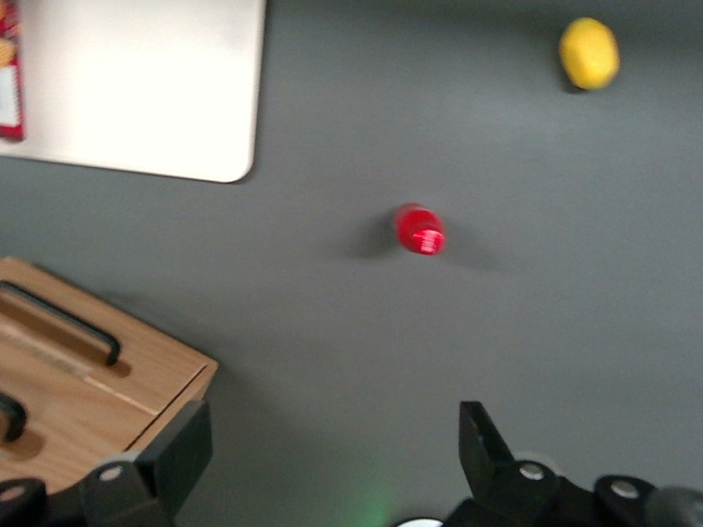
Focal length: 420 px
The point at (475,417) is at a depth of 12.4 cm.
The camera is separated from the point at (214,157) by 57.8 cm.
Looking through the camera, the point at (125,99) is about 56.3 cm away.
